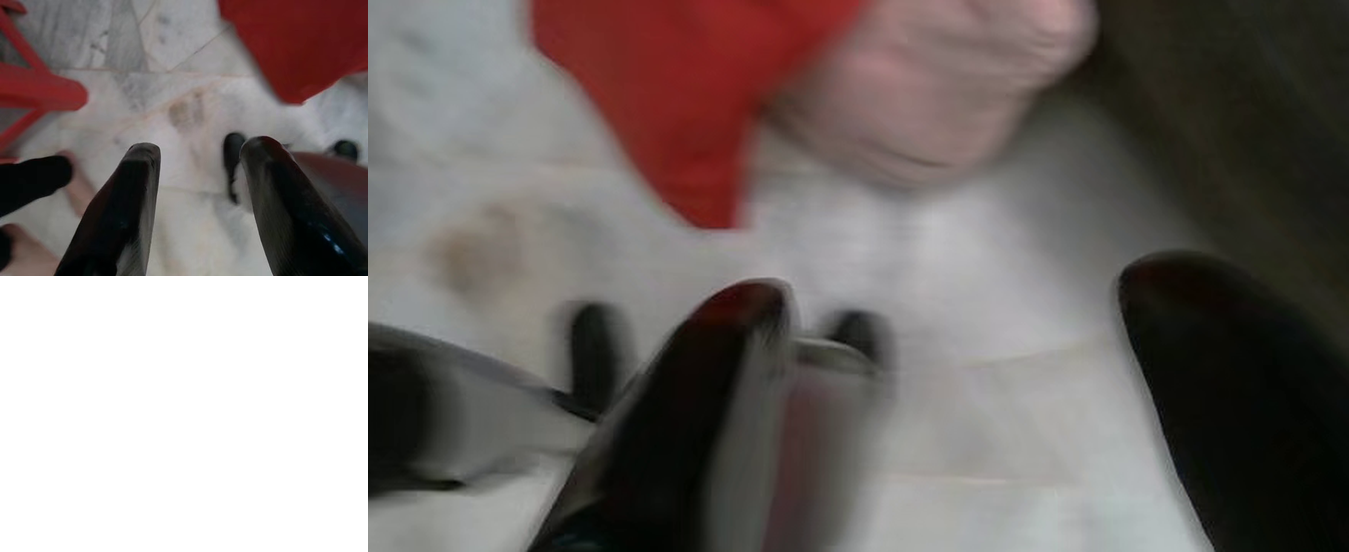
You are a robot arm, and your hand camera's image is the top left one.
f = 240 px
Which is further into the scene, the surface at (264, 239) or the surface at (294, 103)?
the surface at (294, 103)
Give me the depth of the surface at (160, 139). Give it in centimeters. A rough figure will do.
63 centimetres
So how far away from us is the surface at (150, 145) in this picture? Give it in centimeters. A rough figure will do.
10 centimetres
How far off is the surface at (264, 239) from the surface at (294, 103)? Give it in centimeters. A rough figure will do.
56 centimetres
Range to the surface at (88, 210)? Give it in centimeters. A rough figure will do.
6 centimetres
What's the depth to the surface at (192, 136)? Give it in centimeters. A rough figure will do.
62 centimetres
